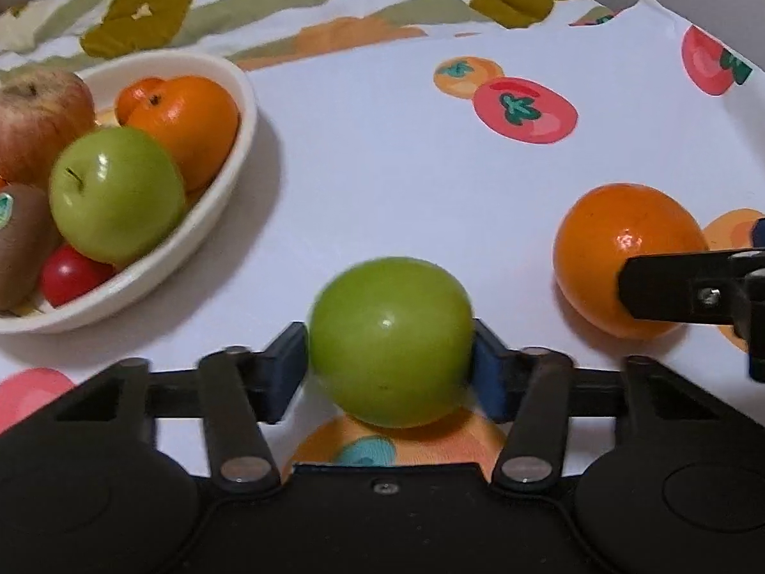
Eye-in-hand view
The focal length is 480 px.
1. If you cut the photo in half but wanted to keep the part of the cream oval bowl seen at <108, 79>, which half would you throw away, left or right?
Right.
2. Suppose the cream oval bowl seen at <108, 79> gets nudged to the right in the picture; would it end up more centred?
Yes.
